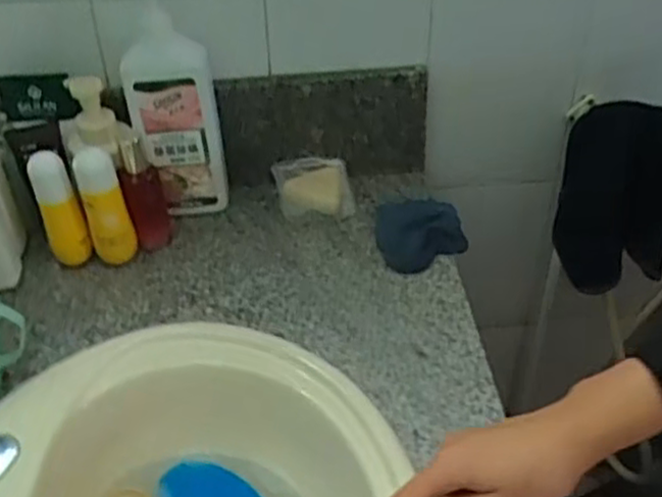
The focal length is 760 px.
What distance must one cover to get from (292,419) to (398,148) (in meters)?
0.391

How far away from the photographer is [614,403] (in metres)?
0.455

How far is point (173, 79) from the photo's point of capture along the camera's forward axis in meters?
0.829

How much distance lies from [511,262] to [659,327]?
275mm

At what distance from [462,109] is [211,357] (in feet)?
1.588

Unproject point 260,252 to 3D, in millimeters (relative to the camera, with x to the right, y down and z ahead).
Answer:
(-83, 5, 893)

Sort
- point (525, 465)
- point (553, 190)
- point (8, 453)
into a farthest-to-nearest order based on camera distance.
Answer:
point (553, 190)
point (8, 453)
point (525, 465)

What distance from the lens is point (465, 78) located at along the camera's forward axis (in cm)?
97.4

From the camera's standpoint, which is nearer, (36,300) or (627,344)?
(36,300)

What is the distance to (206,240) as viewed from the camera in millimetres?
922

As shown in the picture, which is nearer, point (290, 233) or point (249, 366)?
point (249, 366)

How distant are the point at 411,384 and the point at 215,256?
0.287m

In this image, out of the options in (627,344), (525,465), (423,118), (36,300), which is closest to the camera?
(525,465)

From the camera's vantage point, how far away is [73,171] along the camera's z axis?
81.4 centimetres

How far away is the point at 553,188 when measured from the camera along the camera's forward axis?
1085mm

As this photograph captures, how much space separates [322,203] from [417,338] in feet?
0.742

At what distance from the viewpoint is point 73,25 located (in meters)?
0.846

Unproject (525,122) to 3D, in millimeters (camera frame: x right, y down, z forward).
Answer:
(284, -183, 1105)

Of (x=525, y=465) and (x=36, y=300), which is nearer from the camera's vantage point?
(x=525, y=465)

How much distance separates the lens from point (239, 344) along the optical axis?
785 millimetres

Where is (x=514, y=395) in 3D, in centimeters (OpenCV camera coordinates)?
(34.7, 27.7, 142.8)

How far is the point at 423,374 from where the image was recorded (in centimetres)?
76.9

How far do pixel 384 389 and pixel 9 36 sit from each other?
22.55 inches
